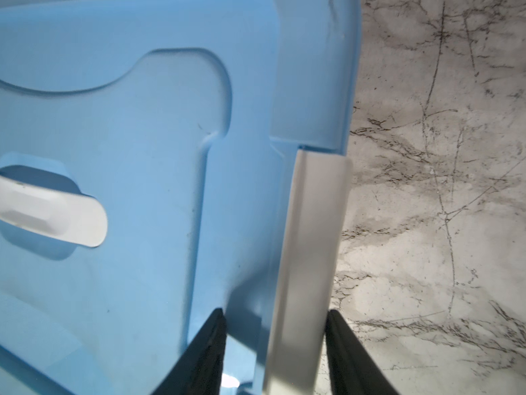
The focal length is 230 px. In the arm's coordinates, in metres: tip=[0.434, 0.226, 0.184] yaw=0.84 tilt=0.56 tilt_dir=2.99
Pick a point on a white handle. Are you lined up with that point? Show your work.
White handle: at (65, 216)
Going straight down, the gripper lands at: (273, 322)
Error right in the image ≈ -0.114 m
Error up in the image ≈ 0.039 m
Image right, in the arm's axes = (cos(yaw), sin(yaw)) = (cos(0.84), sin(0.84)) = (0.667, 0.745)
Image up, in the arm's axes = (-sin(yaw), cos(yaw)) = (-0.745, 0.667)
Move = error right × image right + error up × image up = -0.114 × (0.667, 0.745) + 0.039 × (-0.745, 0.667) = (-0.105, -0.059) m
Goal = tip + move = (0.434, 0.226) + (-0.105, -0.059) = (0.329, 0.167) m
Length of the move = √((-0.105)² + (-0.059)²) = 0.120 m
Lined up (within 0.02 m)? 0.120 ≥ 0.02, so no
